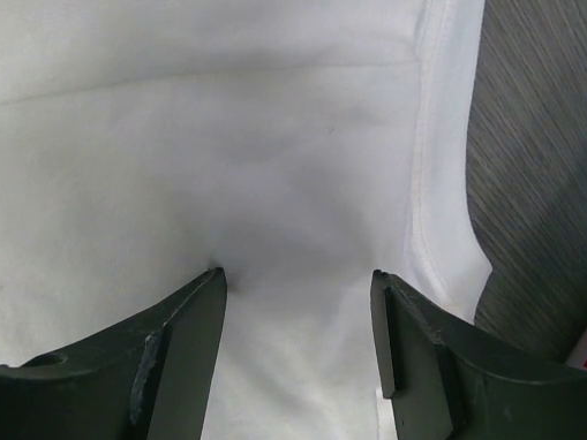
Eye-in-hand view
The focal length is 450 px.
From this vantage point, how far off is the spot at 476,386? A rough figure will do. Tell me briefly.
Depth: 6 cm.
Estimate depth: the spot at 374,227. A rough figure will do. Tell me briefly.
Maybe 17 cm.
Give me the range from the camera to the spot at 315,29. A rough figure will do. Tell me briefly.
I'd estimate 14 cm.
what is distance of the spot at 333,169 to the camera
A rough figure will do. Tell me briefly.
I'd estimate 16 cm.
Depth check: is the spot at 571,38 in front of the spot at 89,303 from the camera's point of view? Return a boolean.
False
